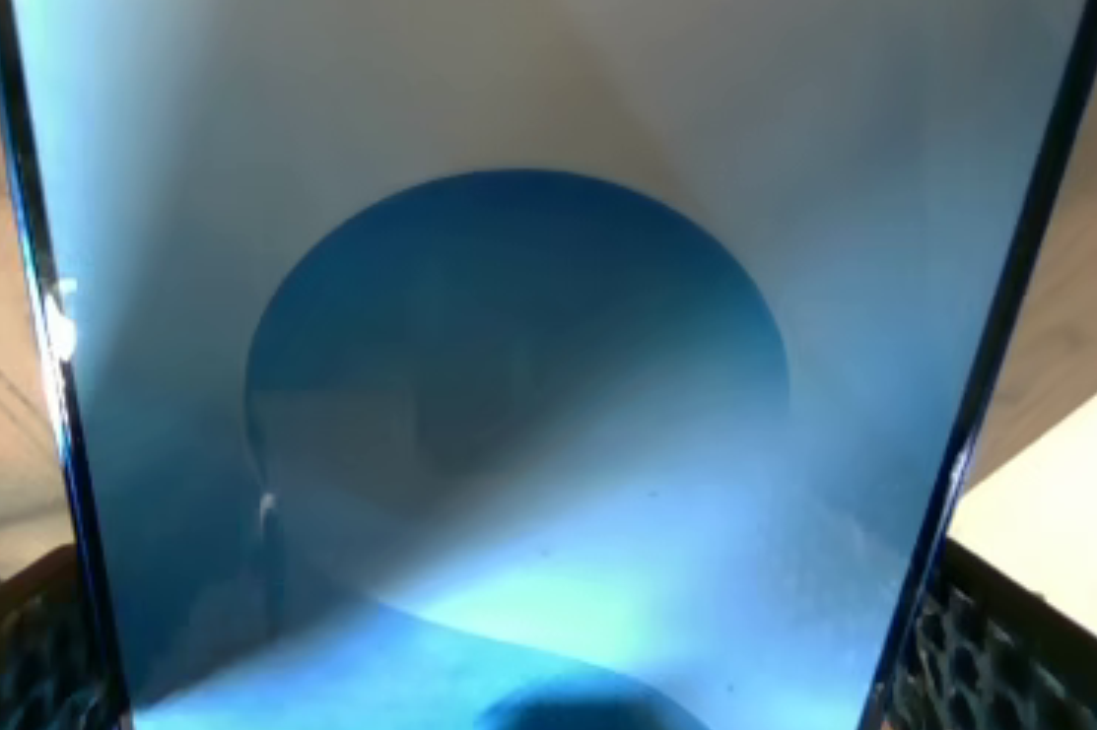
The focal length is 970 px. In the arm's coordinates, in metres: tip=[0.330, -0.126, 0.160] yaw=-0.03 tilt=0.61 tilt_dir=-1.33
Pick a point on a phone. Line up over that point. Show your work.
Phone: pixel (548, 48)
Where the gripper would land: (471, 600)
Gap right in the picture ~ 0.009 m
Gap up in the picture ~ 0.050 m
Picture right, in the arm's axes = (cos(yaw), sin(yaw)) = (cos(-0.03), sin(-0.03)) = (1.000, -0.030)
Picture up, in the arm's axes = (-sin(yaw), cos(yaw)) = (0.030, 1.000)
Move = gap right * picture right + gap up * picture up = 0.009 * (1.000, -0.030) + 0.050 * (0.030, 1.000) = (0.010, 0.050) m
Goal = tip + move = (0.330, -0.126) + (0.010, 0.050) = (0.340, -0.076) m
Length of the move = sqrt(0.010**2 + 0.050**2) = 0.051 m
Already lined up (within 0.02 m)? 0.051 >= 0.02, so no
